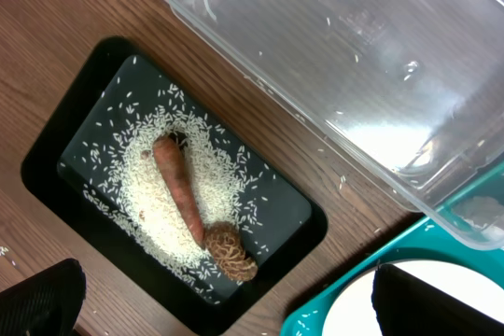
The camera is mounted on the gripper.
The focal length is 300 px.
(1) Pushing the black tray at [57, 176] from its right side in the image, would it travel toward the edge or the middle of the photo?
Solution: the edge
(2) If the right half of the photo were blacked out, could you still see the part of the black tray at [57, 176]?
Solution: yes
